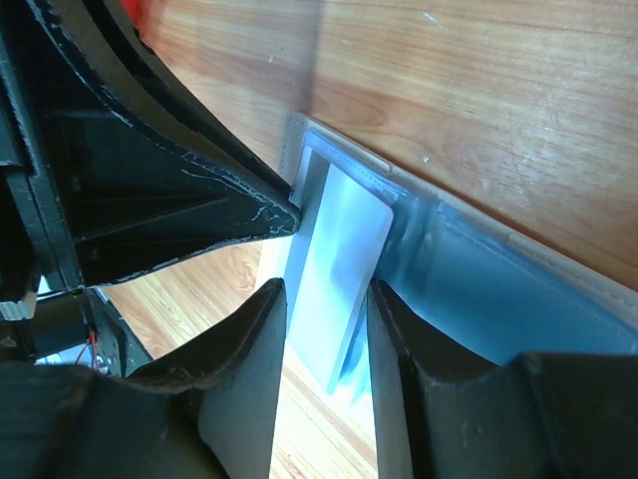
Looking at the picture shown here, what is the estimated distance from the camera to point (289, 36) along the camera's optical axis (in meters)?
0.165

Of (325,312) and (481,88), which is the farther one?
(325,312)

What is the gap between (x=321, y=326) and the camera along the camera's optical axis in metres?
0.174

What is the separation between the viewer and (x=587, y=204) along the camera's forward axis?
0.336 feet

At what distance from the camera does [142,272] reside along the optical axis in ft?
0.483

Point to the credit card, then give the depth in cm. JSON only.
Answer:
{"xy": [340, 249], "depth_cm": 15.8}

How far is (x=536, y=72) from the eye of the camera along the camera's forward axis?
0.104 meters

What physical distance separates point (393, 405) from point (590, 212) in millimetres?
68

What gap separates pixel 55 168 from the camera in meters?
0.109

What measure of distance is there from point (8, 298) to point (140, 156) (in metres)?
0.052

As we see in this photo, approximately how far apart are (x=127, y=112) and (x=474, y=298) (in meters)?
0.107

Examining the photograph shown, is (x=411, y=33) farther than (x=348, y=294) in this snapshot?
No

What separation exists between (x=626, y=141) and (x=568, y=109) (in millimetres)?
15

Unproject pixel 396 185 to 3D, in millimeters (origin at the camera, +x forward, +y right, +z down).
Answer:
(139, 25, -18)

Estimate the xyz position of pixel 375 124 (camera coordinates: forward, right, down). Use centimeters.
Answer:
(14.5, 1.9, -3.9)

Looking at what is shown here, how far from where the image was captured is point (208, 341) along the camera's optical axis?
0.292 feet

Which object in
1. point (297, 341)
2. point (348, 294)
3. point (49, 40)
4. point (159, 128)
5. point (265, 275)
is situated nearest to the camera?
point (49, 40)

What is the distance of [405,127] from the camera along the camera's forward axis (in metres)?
0.136
